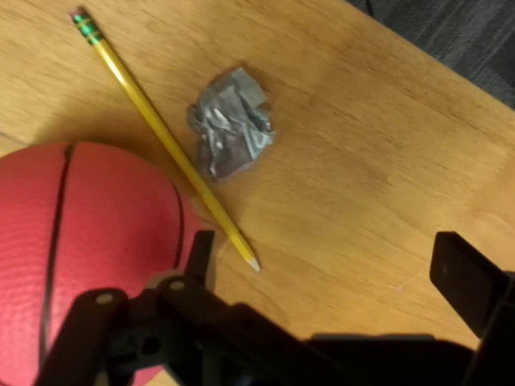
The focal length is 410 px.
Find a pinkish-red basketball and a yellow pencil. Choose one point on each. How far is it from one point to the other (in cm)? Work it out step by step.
Pinkish-red basketball: pixel (68, 220), depth: about 14.9 cm
Yellow pencil: pixel (83, 21), depth: about 19.2 cm
Offset in the image plane: about 9.2 cm
Depth offset = 19.2 - 14.9 = 4.3 cm
Straight-line distance = sqrt(offset in the image plane^2 + depth offset^2) = sqrt(9.2^2 + 4.3^2) = 10.2 cm
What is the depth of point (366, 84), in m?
0.223
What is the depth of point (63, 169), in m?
0.162
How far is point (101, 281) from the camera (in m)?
0.144
